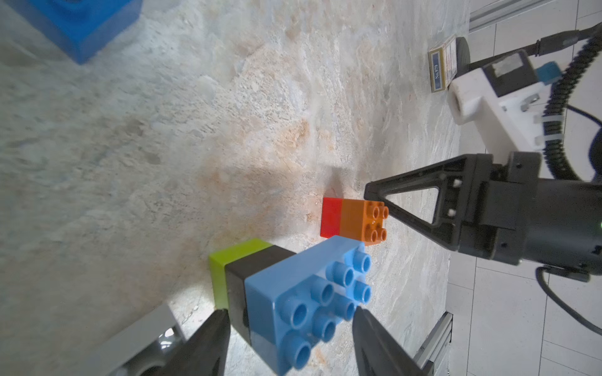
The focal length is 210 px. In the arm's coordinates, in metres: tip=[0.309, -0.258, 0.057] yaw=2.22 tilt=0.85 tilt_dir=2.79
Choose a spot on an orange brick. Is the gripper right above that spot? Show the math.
Orange brick: at (364, 214)
Where the gripper would land: (292, 317)
Gap right in the picture ≈ 0.073 m
Gap up in the picture ≈ 0.036 m
Picture right, in the arm's axes = (cos(yaw), sin(yaw)) = (cos(2.22), sin(2.22)) = (-0.605, 0.797)
Picture up, in the arm's axes = (-sin(yaw), cos(yaw)) = (-0.797, -0.605)
Move = gap right · picture right + gap up · picture up = 0.073 · (-0.605, 0.797) + 0.036 · (-0.797, -0.605) = (-0.073, 0.036) m
Goal = tip + move = (0.309, -0.258) + (-0.073, 0.036) = (0.236, -0.222) m
Length of the move = √((-0.073)² + 0.036²) = 0.081 m
Lined up (within 0.02 m)? 0.081 ≥ 0.02, so no
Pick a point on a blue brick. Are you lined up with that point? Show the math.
Blue brick: at (306, 293)
Where the gripper would land: (292, 317)
Gap right in the picture ≈ -0.007 m (measured parallel to the ground, though from here the point appears right of the landing spot)
Gap up in the picture ≈ 0.018 m
Picture right, in the arm's axes = (cos(yaw), sin(yaw)) = (cos(2.22), sin(2.22)) = (-0.605, 0.797)
Picture up, in the arm's axes = (-sin(yaw), cos(yaw)) = (-0.797, -0.605)
Move = gap right · picture right + gap up · picture up = -0.007 · (-0.605, 0.797) + 0.018 · (-0.797, -0.605) = (-0.010, -0.016) m
Goal = tip + move = (0.309, -0.258) + (-0.010, -0.016) = (0.299, -0.274) m
Length of the move = √((-0.010)² + (-0.016)²) = 0.019 m
Lined up (within 0.02 m)? 0.019 < 0.02, so yes
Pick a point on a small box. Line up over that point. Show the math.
Small box: at (442, 55)
Where the gripper would land: (292, 317)
Gap right in the picture ≈ 0.319 m
Gap up in the picture ≈ 0.236 m
Picture right, in the arm's axes = (cos(yaw), sin(yaw)) = (cos(2.22), sin(2.22)) = (-0.605, 0.797)
Picture up, in the arm's axes = (-sin(yaw), cos(yaw)) = (-0.797, -0.605)
Move = gap right · picture right + gap up · picture up = 0.319 · (-0.605, 0.797) + 0.236 · (-0.797, -0.605) = (-0.381, 0.111) m
Goal = tip + move = (0.309, -0.258) + (-0.381, 0.111) = (-0.072, -0.147) m
Length of the move = √((-0.381)² + 0.111²) = 0.397 m
Lined up already (within 0.02 m)? 0.397 ≥ 0.02, so no
